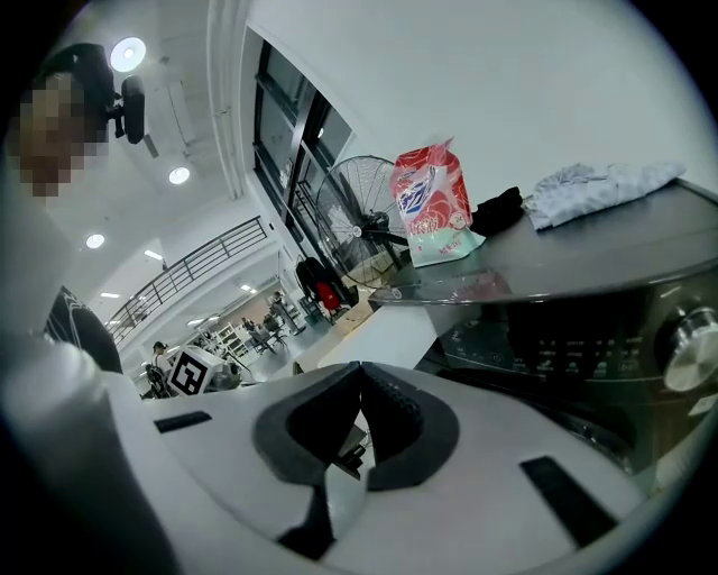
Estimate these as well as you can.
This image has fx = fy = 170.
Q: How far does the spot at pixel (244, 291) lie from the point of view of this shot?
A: Looks like 500.4 centimeters.
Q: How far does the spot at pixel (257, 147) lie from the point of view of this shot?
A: Looks like 300.6 centimeters.
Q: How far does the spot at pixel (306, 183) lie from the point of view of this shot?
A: Looks like 244.7 centimeters.
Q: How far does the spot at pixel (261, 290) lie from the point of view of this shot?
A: Looks like 523.3 centimeters.
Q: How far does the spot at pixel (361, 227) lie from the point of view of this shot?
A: Looks like 89.9 centimeters.
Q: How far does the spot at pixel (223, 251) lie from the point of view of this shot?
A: Looks like 435.1 centimeters.
